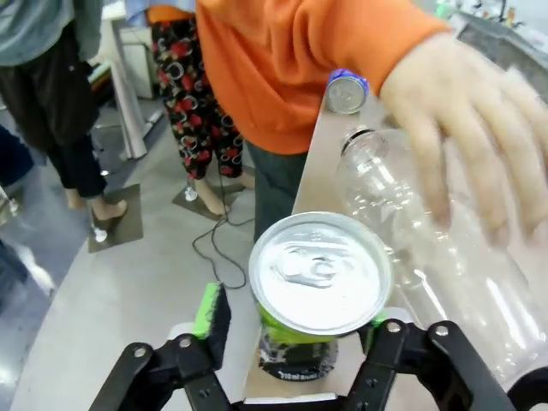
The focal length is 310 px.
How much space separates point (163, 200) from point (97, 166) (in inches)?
16.11

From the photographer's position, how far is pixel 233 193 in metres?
1.493

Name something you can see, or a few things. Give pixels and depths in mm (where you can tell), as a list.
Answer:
- dark can [318, 272]: 112 mm
- clear bottle [445, 258]

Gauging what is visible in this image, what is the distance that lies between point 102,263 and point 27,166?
1266 millimetres

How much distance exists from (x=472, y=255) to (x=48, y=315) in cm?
150.6

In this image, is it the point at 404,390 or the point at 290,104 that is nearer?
the point at 404,390

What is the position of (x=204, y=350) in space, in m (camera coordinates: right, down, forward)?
(-0.024, 0.048, 0.097)

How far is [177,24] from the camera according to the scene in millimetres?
752

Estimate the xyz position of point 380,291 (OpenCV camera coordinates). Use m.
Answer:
(0.040, 0.030, 0.109)

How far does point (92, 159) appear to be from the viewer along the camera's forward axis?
110.2 centimetres

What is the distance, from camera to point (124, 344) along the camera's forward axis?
1.007 metres

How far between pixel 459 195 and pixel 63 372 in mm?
1367

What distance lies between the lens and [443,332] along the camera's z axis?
8.9cm

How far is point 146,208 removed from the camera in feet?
4.766

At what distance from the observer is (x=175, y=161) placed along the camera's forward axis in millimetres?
1676

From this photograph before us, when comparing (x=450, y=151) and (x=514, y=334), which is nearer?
(x=514, y=334)

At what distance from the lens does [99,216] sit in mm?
1320

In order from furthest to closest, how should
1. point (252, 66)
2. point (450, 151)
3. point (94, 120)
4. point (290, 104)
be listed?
1. point (94, 120)
2. point (290, 104)
3. point (252, 66)
4. point (450, 151)
